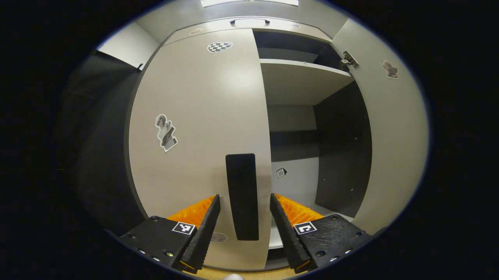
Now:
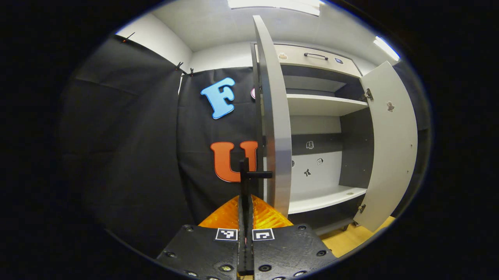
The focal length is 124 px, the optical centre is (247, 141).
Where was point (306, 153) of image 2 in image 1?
hidden
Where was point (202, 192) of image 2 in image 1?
hidden
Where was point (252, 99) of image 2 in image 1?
hidden
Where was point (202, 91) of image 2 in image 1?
hidden
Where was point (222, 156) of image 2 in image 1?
hidden
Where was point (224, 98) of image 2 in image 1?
hidden
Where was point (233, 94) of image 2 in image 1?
hidden
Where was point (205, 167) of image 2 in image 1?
hidden
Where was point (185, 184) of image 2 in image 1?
hidden
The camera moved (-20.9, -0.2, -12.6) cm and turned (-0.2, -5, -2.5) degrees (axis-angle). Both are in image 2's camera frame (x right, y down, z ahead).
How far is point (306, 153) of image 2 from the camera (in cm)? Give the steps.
Same point in image 1: hidden, so can't triangulate
Depth by eye ≈ 55.2 cm
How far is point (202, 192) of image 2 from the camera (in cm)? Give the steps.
Same point in image 1: hidden, so can't triangulate
Depth by eye ≈ 78.8 cm
